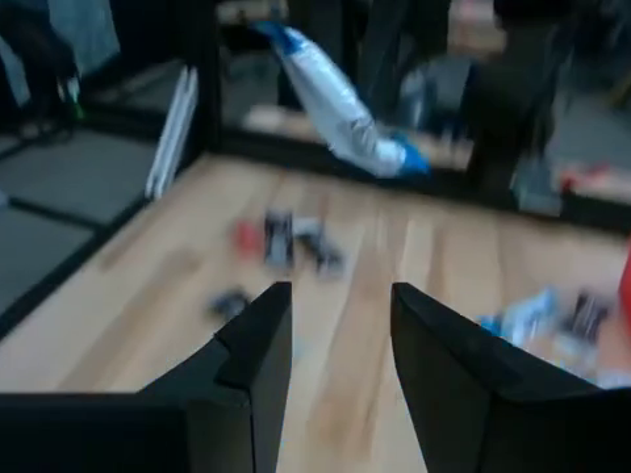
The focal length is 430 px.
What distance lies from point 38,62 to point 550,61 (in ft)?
2.02

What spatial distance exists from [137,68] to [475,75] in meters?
3.42

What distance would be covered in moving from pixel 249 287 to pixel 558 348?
26.0 centimetres

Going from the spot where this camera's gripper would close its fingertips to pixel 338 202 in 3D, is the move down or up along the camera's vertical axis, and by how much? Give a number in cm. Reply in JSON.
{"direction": "up", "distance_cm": 5.7}

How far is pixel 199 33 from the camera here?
472 mm

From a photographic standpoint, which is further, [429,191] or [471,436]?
[429,191]

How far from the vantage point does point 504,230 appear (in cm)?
48.1

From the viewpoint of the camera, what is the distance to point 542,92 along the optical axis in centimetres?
41.8

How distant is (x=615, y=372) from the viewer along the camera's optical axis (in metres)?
0.33

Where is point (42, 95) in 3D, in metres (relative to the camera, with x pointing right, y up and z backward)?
(-0.379, 0.197, -0.585)

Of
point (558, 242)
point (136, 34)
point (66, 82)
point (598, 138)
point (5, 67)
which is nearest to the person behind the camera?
point (558, 242)

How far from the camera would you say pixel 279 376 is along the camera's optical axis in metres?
0.08

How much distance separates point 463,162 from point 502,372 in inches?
21.29

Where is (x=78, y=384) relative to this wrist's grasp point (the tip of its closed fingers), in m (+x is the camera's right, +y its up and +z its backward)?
(-0.170, -0.082, -0.177)

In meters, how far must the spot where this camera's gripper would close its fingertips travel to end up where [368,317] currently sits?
0.26

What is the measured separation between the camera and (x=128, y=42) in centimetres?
307.2

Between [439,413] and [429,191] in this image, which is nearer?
[439,413]

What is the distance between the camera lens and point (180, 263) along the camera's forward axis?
0.39 metres

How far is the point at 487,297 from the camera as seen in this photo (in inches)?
15.37

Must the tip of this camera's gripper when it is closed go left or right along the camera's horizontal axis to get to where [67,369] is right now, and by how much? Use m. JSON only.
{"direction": "left", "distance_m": 0.182}

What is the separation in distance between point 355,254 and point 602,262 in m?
0.26

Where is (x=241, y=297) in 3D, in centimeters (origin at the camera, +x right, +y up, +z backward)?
(-6.2, -5.1, -35.5)

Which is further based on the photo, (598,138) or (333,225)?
(598,138)

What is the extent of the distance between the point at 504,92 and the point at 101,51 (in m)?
3.12

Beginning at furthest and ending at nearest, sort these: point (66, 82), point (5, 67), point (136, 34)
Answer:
point (136, 34), point (5, 67), point (66, 82)

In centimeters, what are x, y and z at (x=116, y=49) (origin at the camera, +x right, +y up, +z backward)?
(-140.2, 131.9, -296.9)

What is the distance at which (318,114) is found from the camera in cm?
16.4
